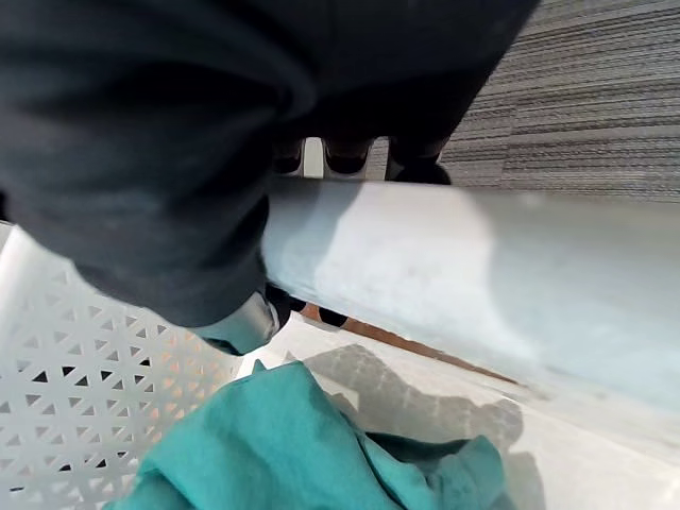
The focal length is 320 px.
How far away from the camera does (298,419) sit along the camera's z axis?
153 millimetres

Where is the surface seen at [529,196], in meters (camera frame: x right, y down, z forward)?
(0.039, -0.014, 0.063)

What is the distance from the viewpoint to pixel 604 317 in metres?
0.05

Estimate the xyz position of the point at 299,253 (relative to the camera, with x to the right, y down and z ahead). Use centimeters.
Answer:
(-0.8, -0.3, 7.9)

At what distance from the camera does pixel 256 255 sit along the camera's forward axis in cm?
7.5

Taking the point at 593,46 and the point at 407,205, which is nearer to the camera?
the point at 407,205

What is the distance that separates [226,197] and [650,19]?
70.3 cm

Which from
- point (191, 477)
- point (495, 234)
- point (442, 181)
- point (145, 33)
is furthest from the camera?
point (191, 477)

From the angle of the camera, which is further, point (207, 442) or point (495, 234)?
point (207, 442)

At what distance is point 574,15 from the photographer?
0.50 m

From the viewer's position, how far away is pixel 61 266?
0.460ft

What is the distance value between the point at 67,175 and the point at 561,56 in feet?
2.27

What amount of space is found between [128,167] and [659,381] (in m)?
0.08

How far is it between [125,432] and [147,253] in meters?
0.18

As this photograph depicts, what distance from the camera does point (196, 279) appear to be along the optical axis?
6.1 centimetres

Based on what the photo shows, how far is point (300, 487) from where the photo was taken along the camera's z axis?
5.50 inches

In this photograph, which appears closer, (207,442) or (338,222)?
(338,222)

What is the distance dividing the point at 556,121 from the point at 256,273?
1.992 feet

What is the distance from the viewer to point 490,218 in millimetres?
60

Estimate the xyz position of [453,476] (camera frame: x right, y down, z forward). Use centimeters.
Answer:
(5.2, 9.1, 13.8)

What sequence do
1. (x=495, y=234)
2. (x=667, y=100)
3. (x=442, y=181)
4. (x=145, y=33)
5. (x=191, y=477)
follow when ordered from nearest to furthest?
(x=145, y=33), (x=495, y=234), (x=442, y=181), (x=191, y=477), (x=667, y=100)

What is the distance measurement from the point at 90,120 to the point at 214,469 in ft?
0.49

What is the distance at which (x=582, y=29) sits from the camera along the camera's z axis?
0.49m
